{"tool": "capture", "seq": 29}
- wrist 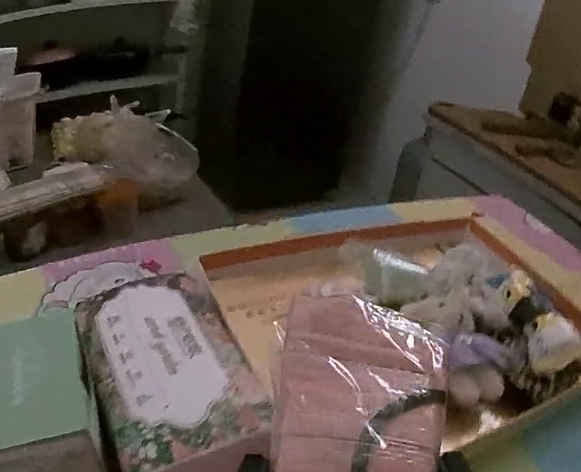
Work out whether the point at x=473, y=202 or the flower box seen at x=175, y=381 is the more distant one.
the point at x=473, y=202
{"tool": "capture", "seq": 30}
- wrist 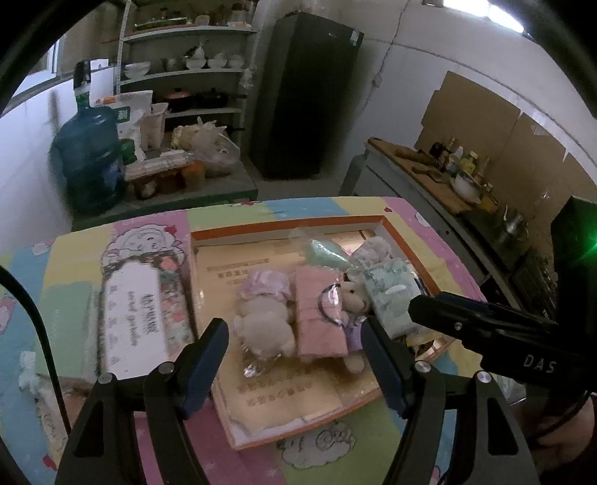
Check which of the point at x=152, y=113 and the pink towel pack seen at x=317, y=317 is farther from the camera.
the point at x=152, y=113
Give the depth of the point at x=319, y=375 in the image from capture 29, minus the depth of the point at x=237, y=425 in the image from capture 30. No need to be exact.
-35 mm
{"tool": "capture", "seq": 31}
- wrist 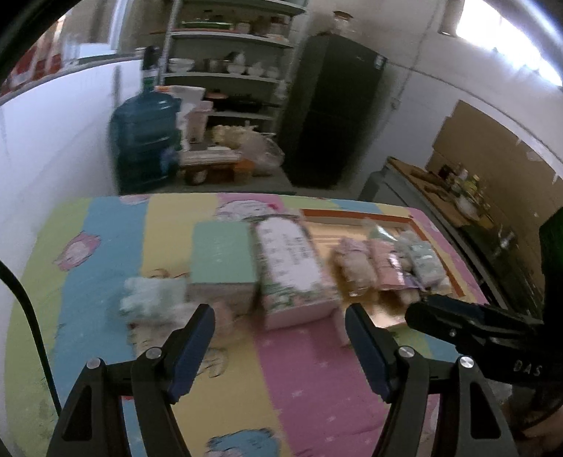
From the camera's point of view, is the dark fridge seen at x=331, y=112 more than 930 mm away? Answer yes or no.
yes
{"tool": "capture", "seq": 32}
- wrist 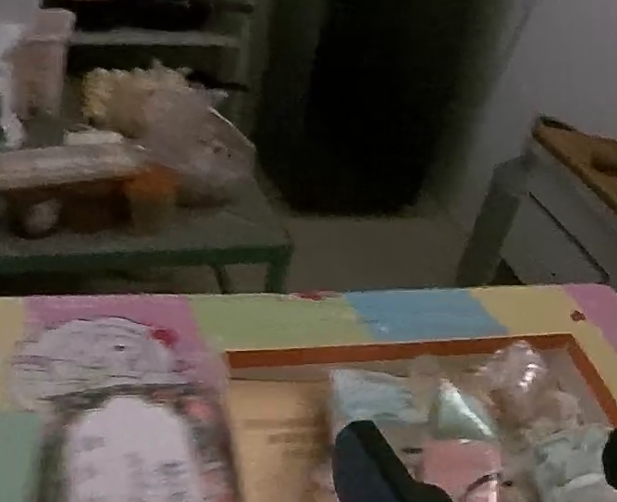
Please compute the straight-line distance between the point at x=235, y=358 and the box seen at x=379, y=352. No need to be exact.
100 mm
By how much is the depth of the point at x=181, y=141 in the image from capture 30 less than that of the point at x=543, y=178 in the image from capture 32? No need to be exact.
314 mm
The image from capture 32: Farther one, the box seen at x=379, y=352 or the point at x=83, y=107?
the point at x=83, y=107
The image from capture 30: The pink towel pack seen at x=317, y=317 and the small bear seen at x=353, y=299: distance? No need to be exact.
48 mm
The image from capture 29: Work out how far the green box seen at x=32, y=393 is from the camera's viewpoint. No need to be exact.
210 mm
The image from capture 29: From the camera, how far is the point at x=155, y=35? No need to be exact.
1950 mm
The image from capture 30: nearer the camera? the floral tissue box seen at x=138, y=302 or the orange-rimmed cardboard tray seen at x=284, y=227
the floral tissue box
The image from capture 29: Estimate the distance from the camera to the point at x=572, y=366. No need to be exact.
327 mm
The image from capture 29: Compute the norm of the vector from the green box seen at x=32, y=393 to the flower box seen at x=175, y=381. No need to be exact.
76 mm
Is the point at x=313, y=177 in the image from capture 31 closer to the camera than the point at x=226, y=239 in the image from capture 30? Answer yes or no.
no
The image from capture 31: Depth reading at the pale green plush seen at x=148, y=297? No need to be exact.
202 mm
